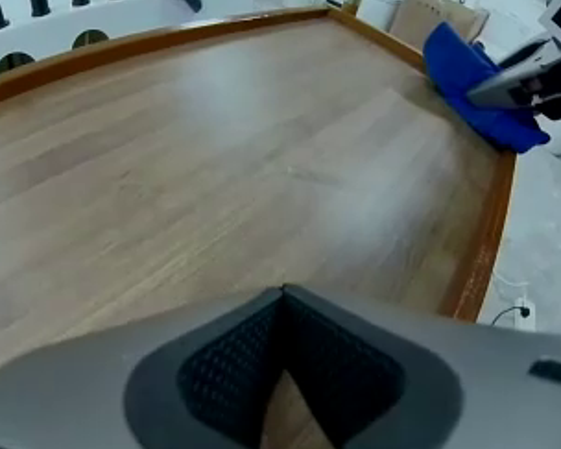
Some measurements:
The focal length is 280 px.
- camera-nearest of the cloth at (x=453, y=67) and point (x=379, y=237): point (x=379, y=237)
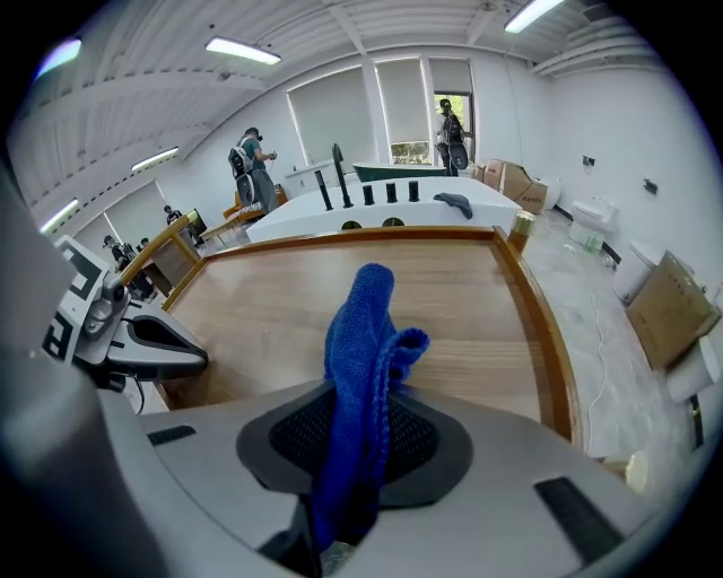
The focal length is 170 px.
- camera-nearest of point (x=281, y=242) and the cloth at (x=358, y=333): the cloth at (x=358, y=333)
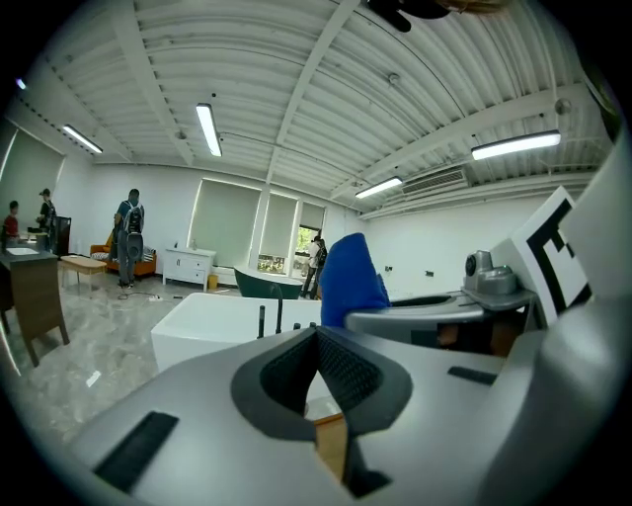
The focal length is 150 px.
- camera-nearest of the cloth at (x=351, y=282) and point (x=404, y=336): point (x=404, y=336)
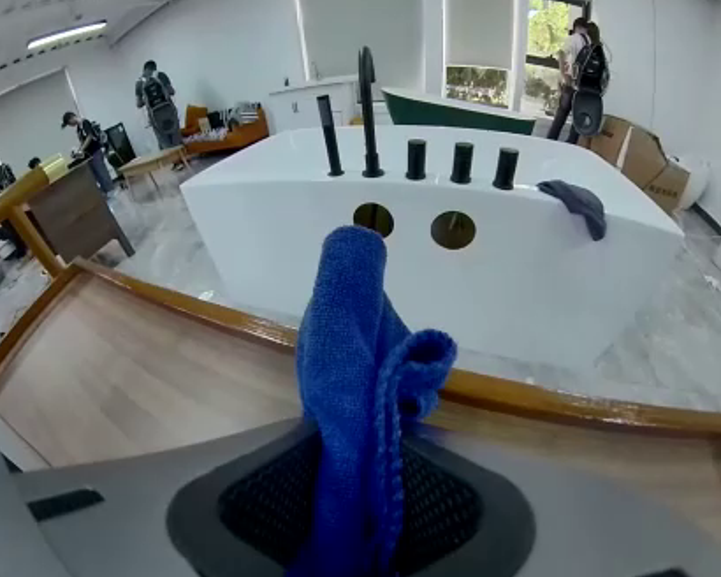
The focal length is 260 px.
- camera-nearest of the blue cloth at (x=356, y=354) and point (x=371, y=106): the blue cloth at (x=356, y=354)
